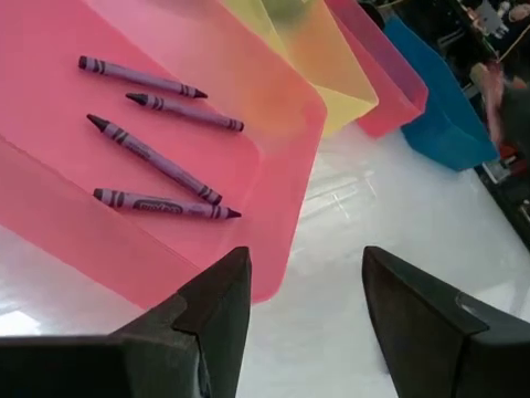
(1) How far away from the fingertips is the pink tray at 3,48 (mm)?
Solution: approx. 224 millimeters
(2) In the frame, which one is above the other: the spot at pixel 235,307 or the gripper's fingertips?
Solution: the gripper's fingertips
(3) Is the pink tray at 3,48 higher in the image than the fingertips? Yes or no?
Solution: yes
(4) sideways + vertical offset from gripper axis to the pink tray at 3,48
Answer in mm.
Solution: left by 170 millimeters; up by 69 millimeters
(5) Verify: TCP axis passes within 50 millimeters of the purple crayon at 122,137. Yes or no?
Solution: no
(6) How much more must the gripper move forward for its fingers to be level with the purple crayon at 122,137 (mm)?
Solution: approx. 122 millimeters
